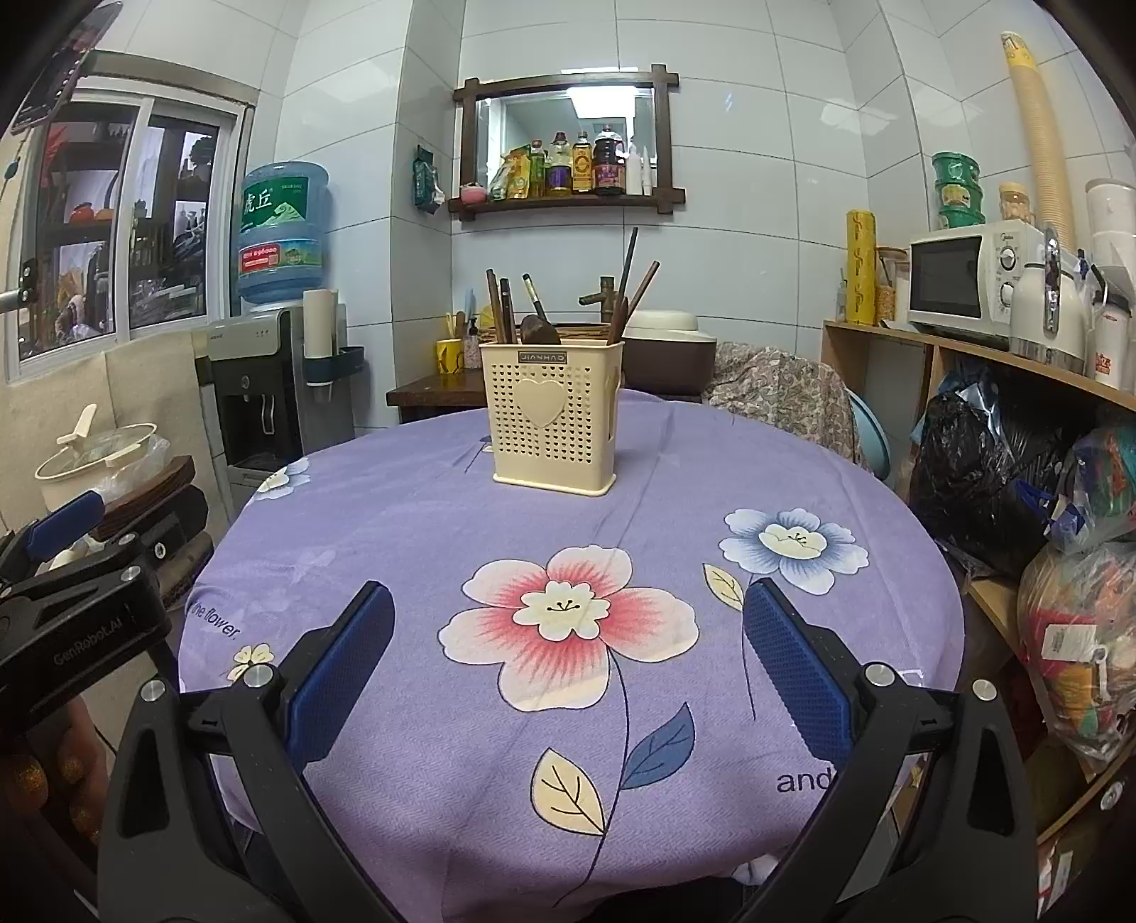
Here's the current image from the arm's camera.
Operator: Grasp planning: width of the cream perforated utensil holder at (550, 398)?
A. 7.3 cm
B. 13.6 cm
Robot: B
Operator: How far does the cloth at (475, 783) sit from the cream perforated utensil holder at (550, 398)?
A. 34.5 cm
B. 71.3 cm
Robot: A
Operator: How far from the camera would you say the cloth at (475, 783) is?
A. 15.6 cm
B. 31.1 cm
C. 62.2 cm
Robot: A
